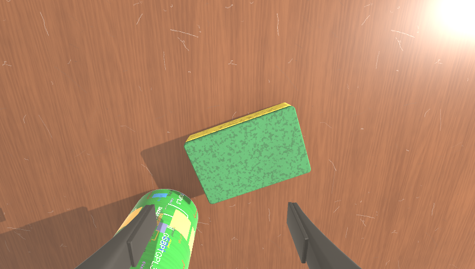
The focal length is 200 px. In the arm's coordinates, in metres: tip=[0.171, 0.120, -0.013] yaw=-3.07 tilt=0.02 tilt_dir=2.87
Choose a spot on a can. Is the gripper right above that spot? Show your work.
Can: pixel (168, 230)
Where the gripper would land: (224, 163)
Gap right in the image ~ -0.048 m
Gap up in the image ~ -0.047 m
Image right, in the arm's axes = (cos(yaw), sin(yaw)) = (cos(-3.07), sin(-3.07)) = (-0.997, -0.072)
Image up, in the arm's axes = (-sin(yaw), cos(yaw)) = (0.072, -0.997)
Move = gap right * image right + gap up * image up = -0.048 * (-0.997, -0.072) + (-0.047) * (0.072, -0.997) = (0.044, 0.050) m
New position = tip + move = (0.171, 0.120) + (0.044, 0.050) = (0.215, 0.170) m
Length of the move = sqrt(0.044**2 + 0.050**2) = 0.067 m
Lined up (within 0.02 m)? 0.067 >= 0.02, so no
